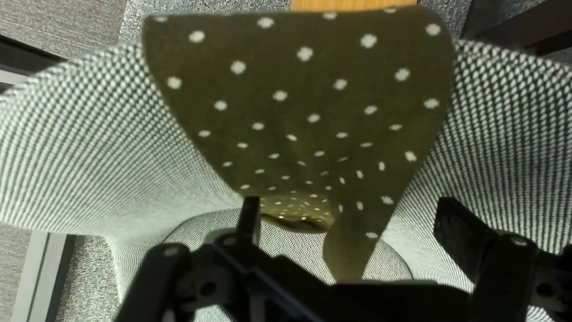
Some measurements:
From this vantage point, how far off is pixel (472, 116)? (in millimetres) Around 109 mm.
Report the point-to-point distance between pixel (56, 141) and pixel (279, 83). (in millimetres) I get 86 mm.
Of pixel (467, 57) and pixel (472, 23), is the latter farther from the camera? yes
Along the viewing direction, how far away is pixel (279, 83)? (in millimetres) 103 mm.
